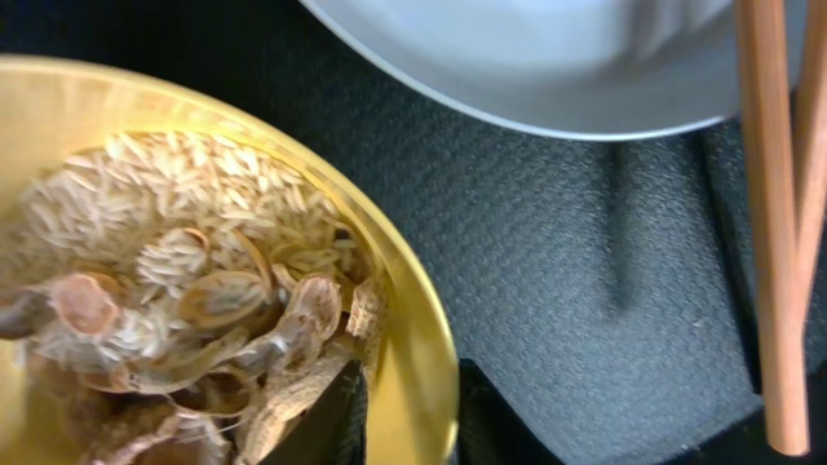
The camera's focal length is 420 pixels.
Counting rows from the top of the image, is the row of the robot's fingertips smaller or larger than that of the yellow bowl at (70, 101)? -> larger
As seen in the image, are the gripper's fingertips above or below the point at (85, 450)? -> above
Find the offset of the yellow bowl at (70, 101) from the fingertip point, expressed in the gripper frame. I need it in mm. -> left: 69, up: 59, forward: 17
